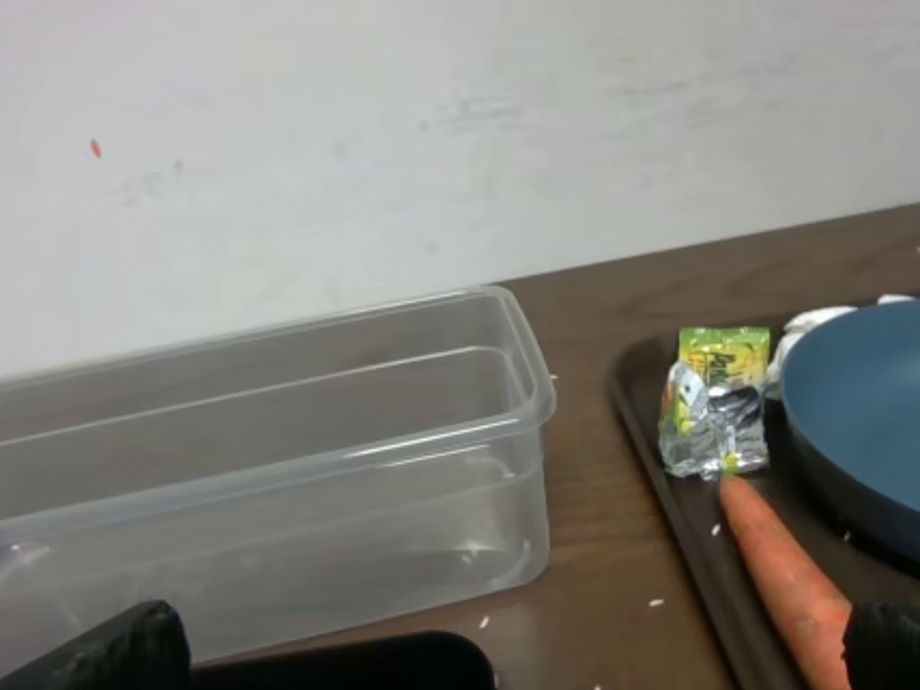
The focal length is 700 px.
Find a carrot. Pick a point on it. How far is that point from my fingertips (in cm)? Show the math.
Where the fingertips would meet: at (512, 635), depth ≈ 9.5 cm
Carrot: at (802, 598), depth ≈ 26.3 cm
Forward = object depth − fingertip depth = 26.3 − 9.5 = 16.8 cm
Right of the fingertips ≈ 10.8 cm
Down from the fingertips ≈ 4.6 cm
Straight-line distance = √(forward² + right² + down²) = √(16.8² + 10.8² + 4.6²) = 20.5 cm
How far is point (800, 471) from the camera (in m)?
0.36
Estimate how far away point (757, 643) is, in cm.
27.6
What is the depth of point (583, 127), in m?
0.57
